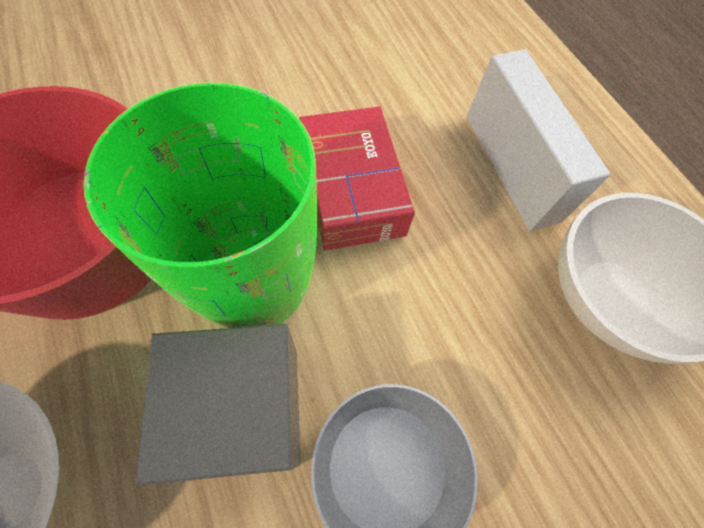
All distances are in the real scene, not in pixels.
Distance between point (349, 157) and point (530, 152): 11 cm
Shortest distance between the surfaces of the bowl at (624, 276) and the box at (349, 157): 8 cm
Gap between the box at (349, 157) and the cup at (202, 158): 1 cm
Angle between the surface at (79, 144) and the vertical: 11 deg
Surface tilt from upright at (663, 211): 7 deg
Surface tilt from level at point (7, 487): 0 deg
